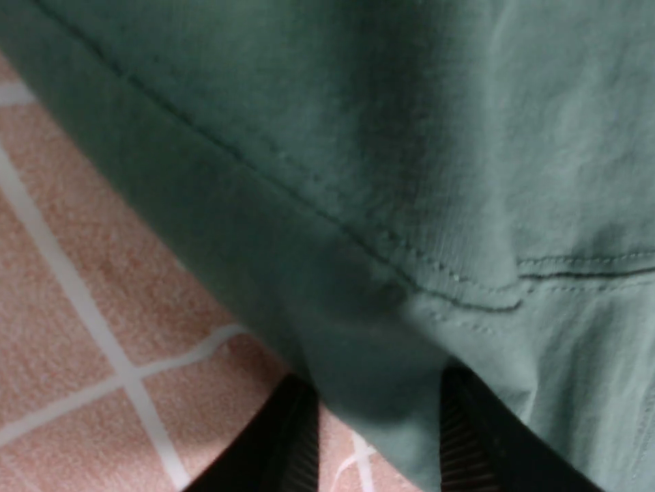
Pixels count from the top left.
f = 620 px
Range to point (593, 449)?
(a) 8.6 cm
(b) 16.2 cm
(b)
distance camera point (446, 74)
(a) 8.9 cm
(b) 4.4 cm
(a)
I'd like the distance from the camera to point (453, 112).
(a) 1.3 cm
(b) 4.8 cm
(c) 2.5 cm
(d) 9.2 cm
(d)
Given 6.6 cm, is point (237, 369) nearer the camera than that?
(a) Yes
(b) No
(b)
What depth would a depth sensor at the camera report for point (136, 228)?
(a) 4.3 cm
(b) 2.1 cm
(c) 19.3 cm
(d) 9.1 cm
(d)
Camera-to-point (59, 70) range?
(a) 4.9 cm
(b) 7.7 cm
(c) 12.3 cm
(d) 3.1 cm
(b)
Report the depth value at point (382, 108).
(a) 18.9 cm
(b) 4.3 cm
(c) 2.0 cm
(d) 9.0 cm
(d)
